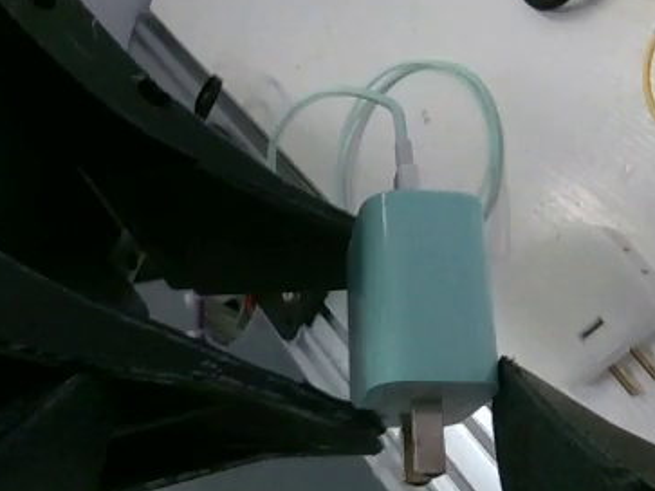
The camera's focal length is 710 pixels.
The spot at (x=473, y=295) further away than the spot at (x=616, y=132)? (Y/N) N.
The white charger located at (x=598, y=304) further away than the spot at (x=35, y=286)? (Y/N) Y.
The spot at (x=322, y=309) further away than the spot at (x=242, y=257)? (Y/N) Y.
